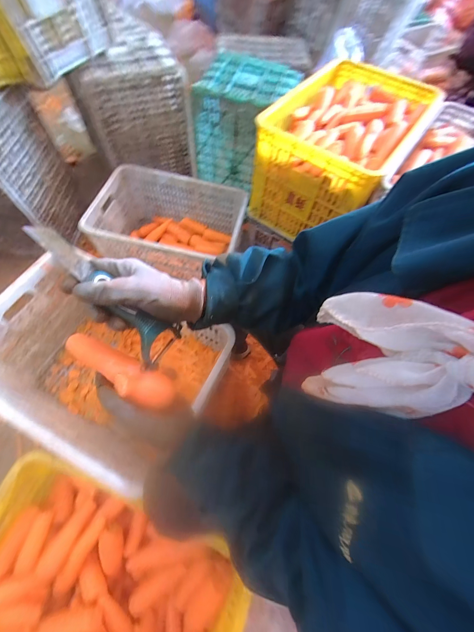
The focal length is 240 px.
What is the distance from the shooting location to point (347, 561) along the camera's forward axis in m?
0.181

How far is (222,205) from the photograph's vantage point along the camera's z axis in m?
1.046

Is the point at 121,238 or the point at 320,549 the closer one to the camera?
the point at 320,549

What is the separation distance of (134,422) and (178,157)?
4.000 feet

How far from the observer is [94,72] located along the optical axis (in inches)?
33.45

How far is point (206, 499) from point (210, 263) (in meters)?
0.283

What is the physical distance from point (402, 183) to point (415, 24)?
7.779ft

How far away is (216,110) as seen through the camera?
893 millimetres

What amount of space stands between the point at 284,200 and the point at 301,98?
0.949 feet

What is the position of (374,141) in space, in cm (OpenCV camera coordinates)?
(38.2, -48.7, 69.8)

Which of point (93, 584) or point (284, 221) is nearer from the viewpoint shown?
point (93, 584)

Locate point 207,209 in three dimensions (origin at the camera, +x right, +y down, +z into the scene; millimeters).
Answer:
(-131, -469, 1078)

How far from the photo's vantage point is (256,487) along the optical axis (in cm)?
27.8

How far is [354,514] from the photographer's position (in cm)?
19.0

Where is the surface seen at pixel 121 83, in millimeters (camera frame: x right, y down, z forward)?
(-404, -813, 853)

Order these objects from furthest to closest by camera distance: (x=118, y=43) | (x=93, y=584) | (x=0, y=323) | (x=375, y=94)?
(x=118, y=43), (x=375, y=94), (x=0, y=323), (x=93, y=584)

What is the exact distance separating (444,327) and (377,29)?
1901 millimetres

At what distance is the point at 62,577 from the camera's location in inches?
20.84

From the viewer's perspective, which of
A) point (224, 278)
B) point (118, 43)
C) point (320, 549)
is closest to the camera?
point (320, 549)

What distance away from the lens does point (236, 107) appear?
85.5 centimetres

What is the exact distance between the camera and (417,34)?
1.633 m

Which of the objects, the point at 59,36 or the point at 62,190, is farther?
the point at 62,190

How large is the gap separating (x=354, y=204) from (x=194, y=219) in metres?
0.719
